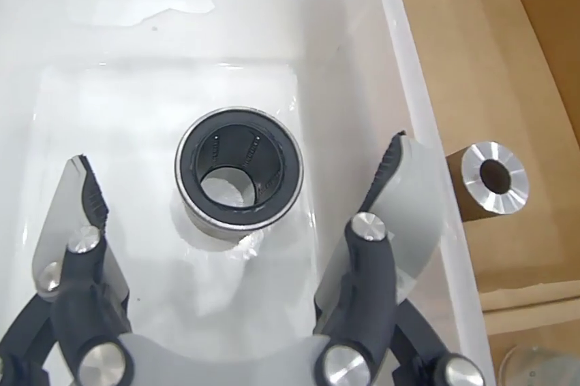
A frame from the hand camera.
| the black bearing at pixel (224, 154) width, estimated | 4.9 centimetres |
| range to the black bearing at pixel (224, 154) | 15.2 centimetres |
